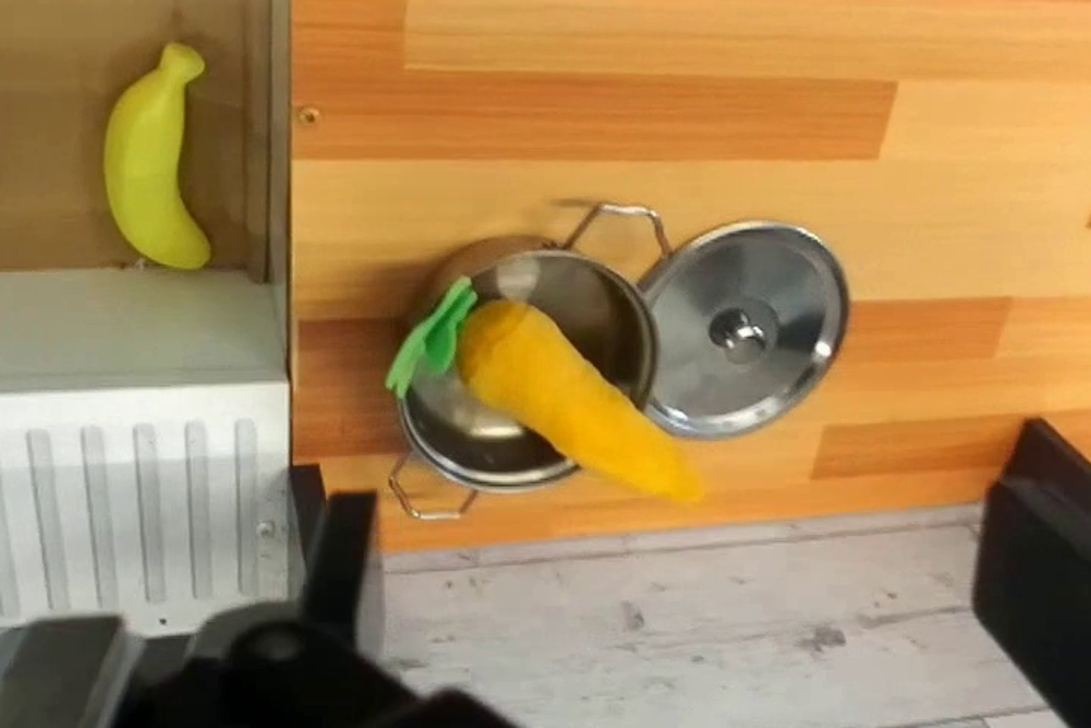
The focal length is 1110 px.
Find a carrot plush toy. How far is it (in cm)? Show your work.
Position in the image: (580, 407)
Opposite edges: (557, 450), (605, 377)
Size in the image = sqrt((605 - 557)^2 + (450 - 377)^2) = 87 px
True size ≈ 3.3 cm
Distance from the camera = focal length * true size / size in the image = 1110 * 3.3 / 87 = 42.1 cm
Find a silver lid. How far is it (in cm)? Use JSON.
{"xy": [743, 328], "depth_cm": 45.5}
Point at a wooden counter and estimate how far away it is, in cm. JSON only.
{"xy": [587, 117], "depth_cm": 40.0}
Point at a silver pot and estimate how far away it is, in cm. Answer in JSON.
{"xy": [465, 434], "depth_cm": 43.5}
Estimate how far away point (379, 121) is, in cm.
38.1
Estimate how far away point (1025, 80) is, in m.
0.432
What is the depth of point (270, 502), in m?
0.442
